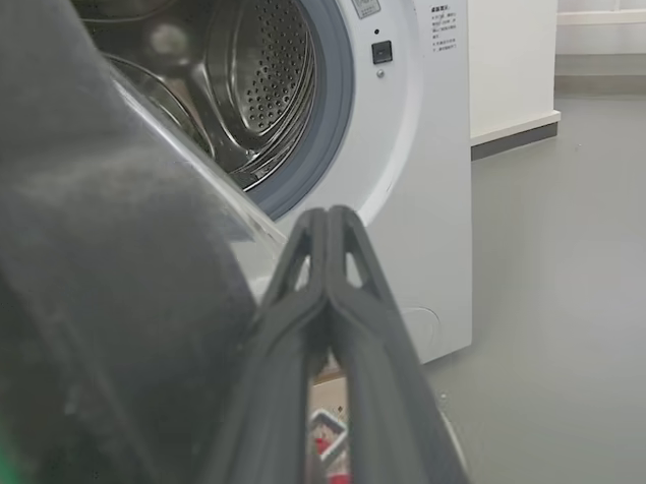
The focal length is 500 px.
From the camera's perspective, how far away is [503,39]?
3.842ft

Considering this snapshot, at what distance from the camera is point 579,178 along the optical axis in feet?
3.701

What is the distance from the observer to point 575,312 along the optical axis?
79.6 cm

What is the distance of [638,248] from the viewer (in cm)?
89.2

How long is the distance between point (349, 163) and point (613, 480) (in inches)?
18.82

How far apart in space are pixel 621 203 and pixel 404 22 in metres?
0.769

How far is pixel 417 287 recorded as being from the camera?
0.671m

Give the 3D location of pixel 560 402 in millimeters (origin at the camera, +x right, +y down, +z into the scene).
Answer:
(317, 215, 673)

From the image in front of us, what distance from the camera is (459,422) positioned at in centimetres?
67.5

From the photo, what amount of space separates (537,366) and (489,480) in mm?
194

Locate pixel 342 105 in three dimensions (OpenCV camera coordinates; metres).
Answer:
(0.020, -0.149, 0.529)

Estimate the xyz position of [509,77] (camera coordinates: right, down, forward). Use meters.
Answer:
(0.482, -0.426, 1.232)

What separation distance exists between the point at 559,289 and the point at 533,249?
119 millimetres

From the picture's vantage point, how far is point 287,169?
22.04 inches

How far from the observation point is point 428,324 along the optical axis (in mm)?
716

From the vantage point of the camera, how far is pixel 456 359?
762 mm

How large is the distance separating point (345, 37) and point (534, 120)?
38.46 inches
